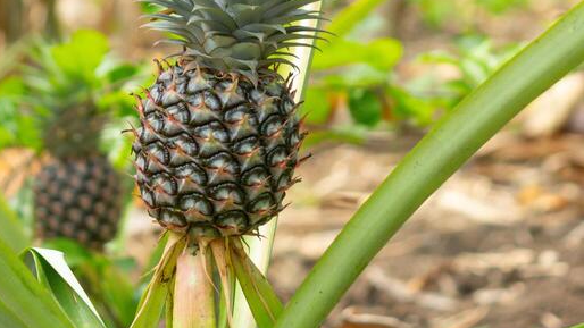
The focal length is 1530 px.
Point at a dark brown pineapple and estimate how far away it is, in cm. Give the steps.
Pixel: (215, 150)
Edge pixels: (192, 236), (238, 75)
Size in the image = sqrt((238 - 192)^2 + (236 - 75)^2) = 167 px
Actual size: about 10.4 cm
Depth = focal length * actual size / size in the image = 1530 * 10.4 / 167 = 95.3 cm
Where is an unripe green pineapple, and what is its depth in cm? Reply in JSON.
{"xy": [228, 45], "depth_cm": 96.6}
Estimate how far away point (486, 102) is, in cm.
89.6
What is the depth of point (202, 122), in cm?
94.9
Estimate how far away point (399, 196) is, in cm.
89.7
